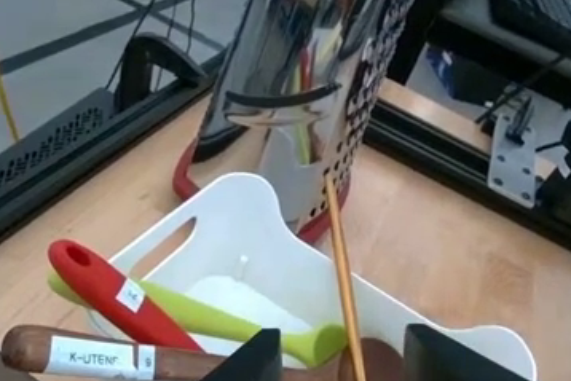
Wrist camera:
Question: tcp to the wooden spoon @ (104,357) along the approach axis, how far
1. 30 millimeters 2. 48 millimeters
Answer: 2

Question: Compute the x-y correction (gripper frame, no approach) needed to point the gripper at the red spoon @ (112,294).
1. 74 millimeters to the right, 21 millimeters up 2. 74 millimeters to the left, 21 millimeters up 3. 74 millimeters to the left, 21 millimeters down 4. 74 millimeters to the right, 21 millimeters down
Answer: 3

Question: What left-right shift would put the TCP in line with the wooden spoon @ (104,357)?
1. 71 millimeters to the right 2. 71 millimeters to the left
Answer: 2

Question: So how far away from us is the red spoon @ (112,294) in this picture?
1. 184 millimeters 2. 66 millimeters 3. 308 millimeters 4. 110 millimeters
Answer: 1

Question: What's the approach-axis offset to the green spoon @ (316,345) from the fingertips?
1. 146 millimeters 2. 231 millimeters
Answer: 1

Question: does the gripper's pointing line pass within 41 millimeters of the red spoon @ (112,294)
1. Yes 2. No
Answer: 2

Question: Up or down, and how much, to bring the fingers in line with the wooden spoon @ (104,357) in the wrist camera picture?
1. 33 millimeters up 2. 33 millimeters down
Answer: 2

